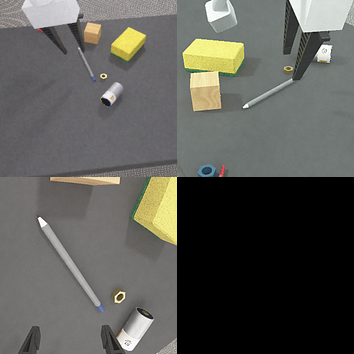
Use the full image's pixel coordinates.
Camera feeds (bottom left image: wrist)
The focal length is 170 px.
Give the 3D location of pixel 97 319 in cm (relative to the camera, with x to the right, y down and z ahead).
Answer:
(1.2, 7.2, 22.5)

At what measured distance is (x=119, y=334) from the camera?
24.9cm

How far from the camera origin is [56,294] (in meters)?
0.183

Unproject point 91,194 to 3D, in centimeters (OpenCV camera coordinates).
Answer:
(0.4, -6.9, 15.8)

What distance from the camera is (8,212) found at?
5.20 inches

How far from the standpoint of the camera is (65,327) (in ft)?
0.679

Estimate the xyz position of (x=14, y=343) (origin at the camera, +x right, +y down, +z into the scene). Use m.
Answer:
(-0.089, 0.095, 0.184)

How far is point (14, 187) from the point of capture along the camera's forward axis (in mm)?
126

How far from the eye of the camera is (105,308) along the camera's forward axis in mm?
223

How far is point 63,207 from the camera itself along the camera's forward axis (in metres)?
0.151

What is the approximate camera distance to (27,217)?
0.141m

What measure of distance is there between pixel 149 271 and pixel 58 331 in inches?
5.71

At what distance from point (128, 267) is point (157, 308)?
121mm

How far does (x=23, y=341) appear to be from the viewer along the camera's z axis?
188mm
